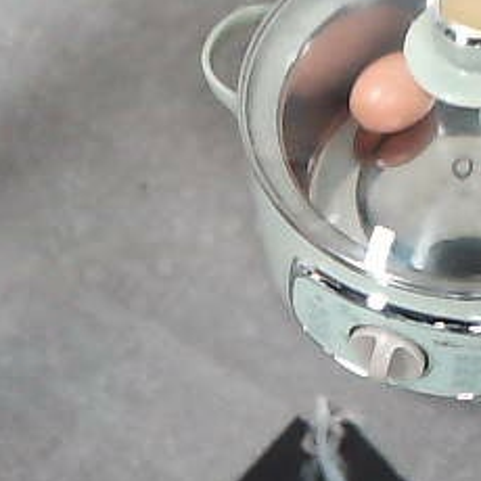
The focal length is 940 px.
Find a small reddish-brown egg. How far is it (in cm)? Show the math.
Location: (390, 101)
Opposite edges: (366, 69), (405, 126)
Span in the image = √((405 - 366)² + (126 - 69)²) = 69 px
True span ≈ 4.0 cm
Distance = focal length · true span / span in the image = 940 · 4.0 / 69 = 54.5 cm
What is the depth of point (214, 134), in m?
0.635
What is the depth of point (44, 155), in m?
0.639
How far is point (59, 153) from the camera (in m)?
0.639
